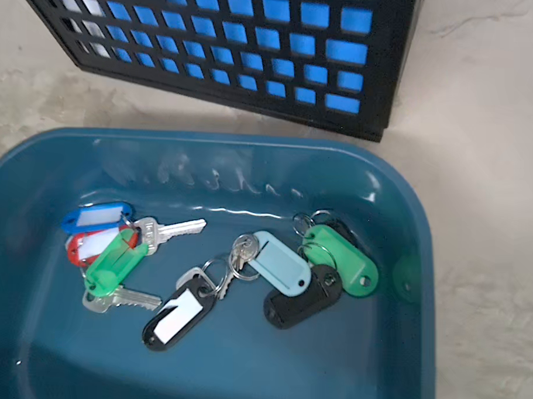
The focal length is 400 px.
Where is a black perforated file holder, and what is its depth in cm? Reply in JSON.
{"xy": [261, 16], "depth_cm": 21.6}
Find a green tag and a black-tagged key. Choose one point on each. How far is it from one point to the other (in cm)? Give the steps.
Green tag: at (327, 250), depth ≈ 23.5 cm
Black-tagged key: at (284, 311), depth ≈ 23.4 cm
Offset across the image ≈ 4.2 cm
Depth offset = 23.5 - 23.4 = 0.1 cm
Total distance = √(offset across the image² + depth offset²) = √(4.2² + 0.1²) = 4.2 cm
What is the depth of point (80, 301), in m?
0.261
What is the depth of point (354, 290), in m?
0.231
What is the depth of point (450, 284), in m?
0.227
